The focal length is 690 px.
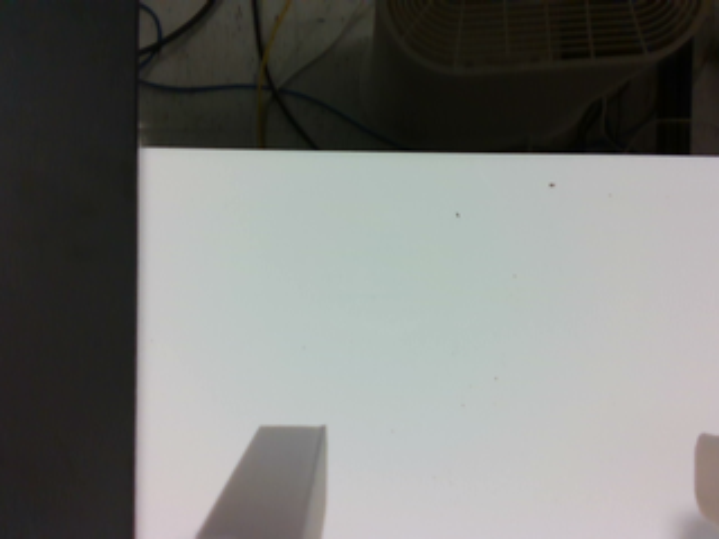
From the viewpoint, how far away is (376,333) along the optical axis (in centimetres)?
33.4

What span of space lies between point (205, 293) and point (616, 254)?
199 millimetres

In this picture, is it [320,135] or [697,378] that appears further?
[320,135]

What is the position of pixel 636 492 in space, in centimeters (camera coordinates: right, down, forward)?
(13.4, 10.9, 33.6)

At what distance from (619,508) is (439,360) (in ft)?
0.370

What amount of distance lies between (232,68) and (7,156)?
40.86 inches

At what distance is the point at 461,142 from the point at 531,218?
3.088 ft

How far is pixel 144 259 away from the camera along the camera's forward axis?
333 mm

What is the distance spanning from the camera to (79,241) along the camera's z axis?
33.1 centimetres

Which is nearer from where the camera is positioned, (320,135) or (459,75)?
(459,75)

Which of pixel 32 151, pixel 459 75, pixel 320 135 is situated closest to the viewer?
pixel 32 151

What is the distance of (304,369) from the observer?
33.5cm

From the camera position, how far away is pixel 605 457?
1.102 ft

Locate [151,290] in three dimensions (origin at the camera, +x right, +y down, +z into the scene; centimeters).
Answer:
(-10.1, 1.1, 33.3)

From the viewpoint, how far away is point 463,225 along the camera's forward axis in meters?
0.333

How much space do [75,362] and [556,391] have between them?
9.12 inches

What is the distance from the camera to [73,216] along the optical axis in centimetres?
33.1

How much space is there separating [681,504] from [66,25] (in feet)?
1.226

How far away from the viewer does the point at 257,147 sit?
131.5 centimetres

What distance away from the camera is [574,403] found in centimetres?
33.5

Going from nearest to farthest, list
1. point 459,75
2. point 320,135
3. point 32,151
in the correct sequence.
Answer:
point 32,151 → point 459,75 → point 320,135

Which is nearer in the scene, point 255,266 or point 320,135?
point 255,266

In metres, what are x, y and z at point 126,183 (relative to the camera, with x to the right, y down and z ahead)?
(-0.112, -0.040, 0.331)
